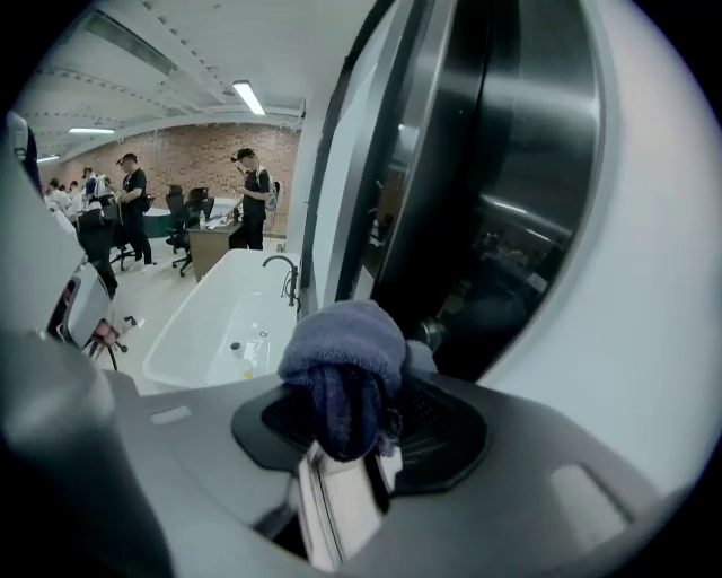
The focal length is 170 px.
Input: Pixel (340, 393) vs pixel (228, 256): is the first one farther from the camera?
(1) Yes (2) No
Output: 2
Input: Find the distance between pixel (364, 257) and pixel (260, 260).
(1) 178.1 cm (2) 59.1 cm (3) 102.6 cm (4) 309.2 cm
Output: 1
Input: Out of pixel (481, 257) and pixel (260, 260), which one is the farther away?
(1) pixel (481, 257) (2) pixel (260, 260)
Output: 2
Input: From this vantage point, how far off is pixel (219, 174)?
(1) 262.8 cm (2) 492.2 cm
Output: 1
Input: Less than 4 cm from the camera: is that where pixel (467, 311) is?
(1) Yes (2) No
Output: 2
